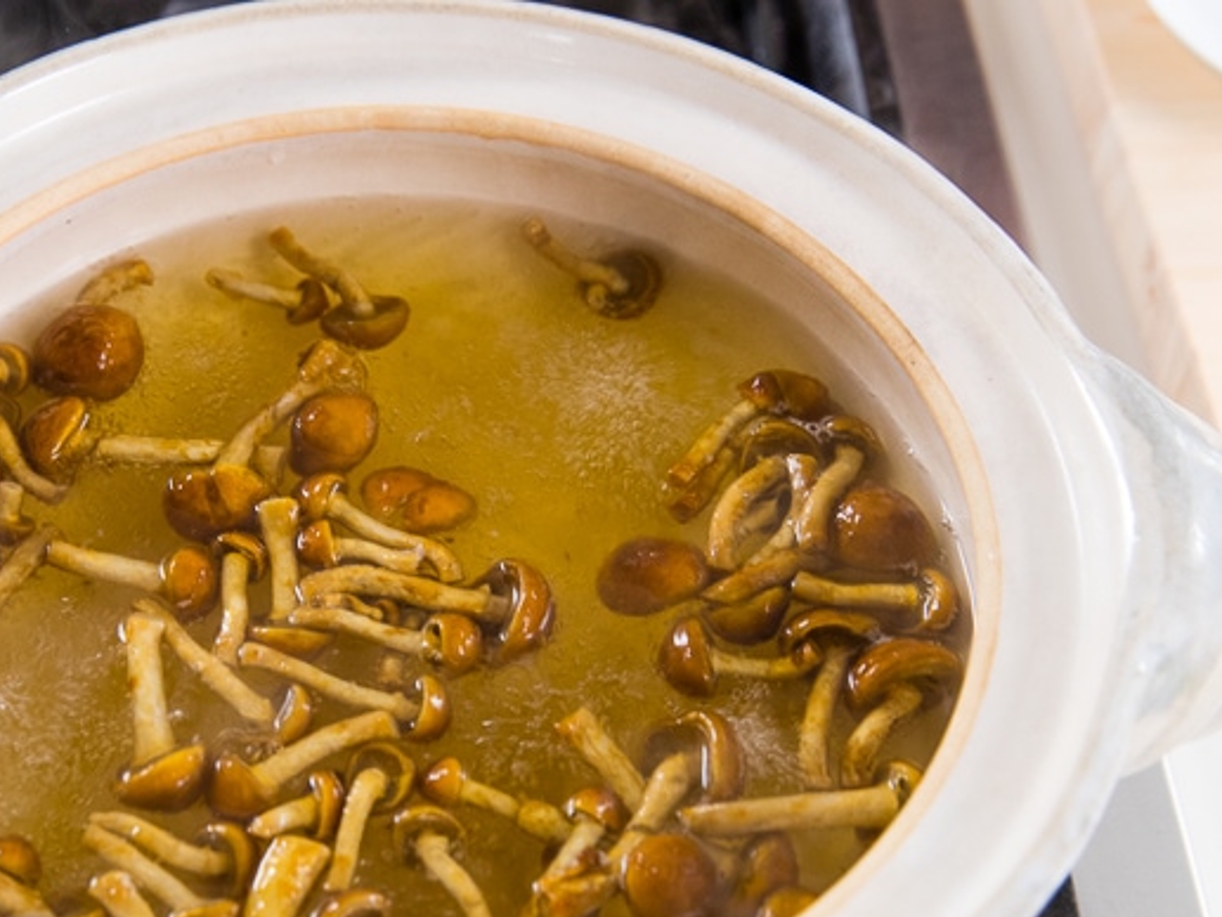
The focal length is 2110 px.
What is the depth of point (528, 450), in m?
0.47
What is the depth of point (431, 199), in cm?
49.1
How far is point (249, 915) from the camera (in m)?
0.40
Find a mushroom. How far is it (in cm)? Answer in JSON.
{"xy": [481, 601], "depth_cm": 44.4}
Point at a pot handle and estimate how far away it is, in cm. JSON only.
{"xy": [1194, 568], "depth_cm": 38.5}
